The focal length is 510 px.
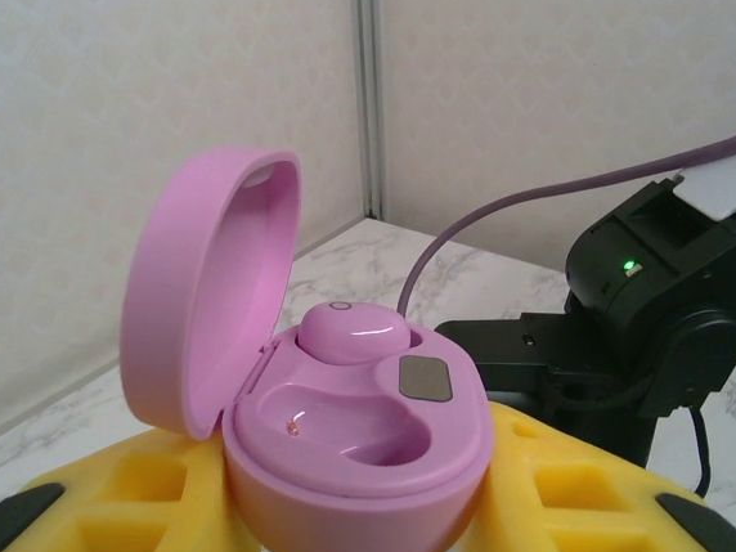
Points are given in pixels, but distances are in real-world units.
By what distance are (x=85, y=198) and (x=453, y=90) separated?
1.857ft

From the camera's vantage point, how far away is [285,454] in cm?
6.5

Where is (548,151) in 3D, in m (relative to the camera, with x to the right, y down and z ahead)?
(0.271, -0.187, 0.766)

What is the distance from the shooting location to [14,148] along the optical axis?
48.4 cm

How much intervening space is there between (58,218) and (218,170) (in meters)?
0.573

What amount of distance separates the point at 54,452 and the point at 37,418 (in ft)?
0.211

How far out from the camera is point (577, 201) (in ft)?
2.544

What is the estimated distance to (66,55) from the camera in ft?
1.633

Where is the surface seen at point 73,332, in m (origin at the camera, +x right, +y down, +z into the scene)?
(-0.353, 0.068, 0.591)

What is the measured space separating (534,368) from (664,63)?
0.570 m

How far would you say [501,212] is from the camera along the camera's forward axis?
33.93 inches

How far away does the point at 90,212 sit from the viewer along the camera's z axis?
1.858 ft

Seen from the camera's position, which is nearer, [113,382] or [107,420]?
[107,420]

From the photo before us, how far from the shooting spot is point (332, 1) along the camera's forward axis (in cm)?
77.7

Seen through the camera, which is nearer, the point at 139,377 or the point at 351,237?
the point at 139,377

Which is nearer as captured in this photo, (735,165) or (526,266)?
(735,165)

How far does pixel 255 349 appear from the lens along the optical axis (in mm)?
96
